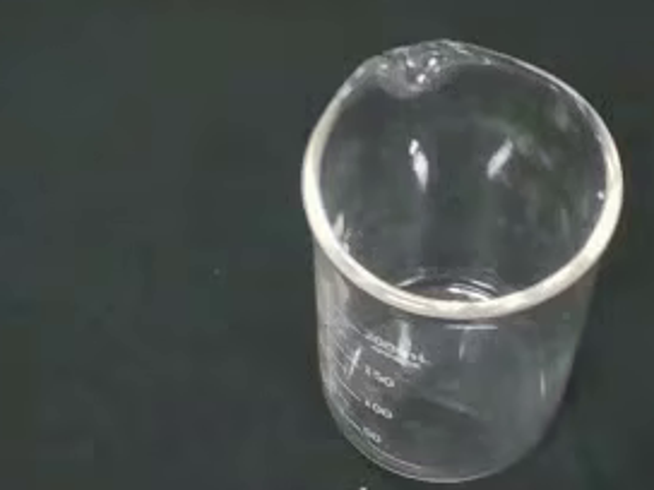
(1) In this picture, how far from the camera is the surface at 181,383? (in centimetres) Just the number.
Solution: 39.0
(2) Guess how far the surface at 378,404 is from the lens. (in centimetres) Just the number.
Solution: 34.5
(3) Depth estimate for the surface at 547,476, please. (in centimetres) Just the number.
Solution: 37.6
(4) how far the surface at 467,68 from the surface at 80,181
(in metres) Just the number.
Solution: 0.137
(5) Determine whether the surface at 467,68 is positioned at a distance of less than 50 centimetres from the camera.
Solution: yes
